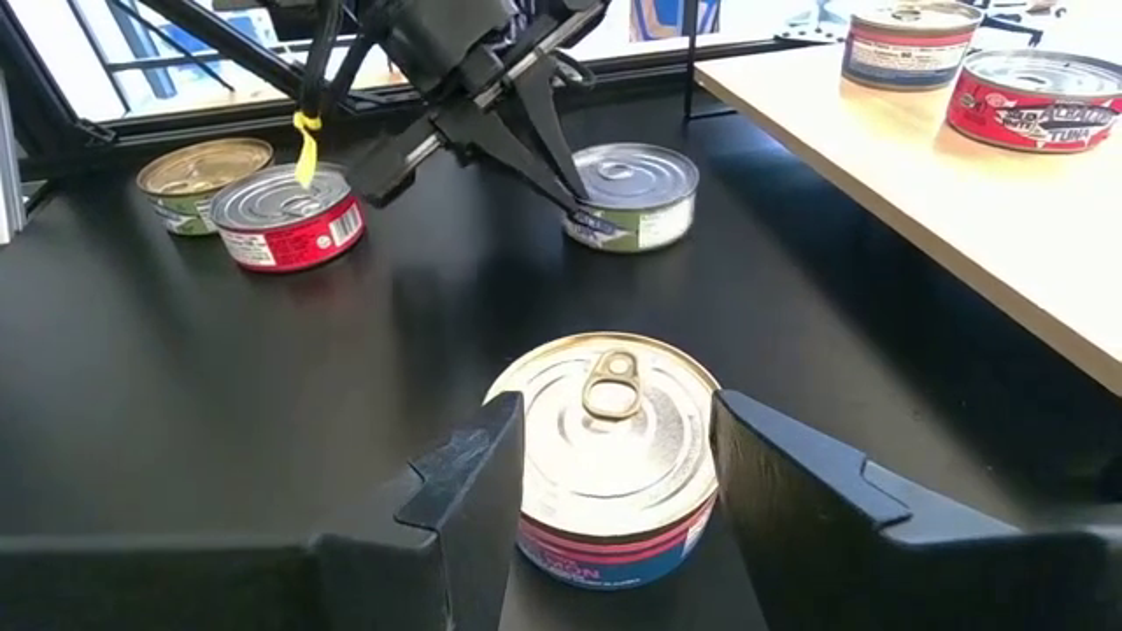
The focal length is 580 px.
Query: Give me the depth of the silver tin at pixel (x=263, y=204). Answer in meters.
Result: Approx. 0.34 m.
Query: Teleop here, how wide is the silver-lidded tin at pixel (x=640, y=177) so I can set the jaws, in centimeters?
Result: Approx. 6 cm.
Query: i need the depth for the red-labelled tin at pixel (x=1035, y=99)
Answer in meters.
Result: Approx. 0.30 m.
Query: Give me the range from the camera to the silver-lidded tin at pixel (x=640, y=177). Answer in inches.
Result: Approx. 14 in.
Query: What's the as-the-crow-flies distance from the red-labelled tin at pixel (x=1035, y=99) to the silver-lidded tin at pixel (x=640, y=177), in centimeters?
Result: Approx. 21 cm.
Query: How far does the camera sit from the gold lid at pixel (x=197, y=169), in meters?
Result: Approx. 0.38 m.
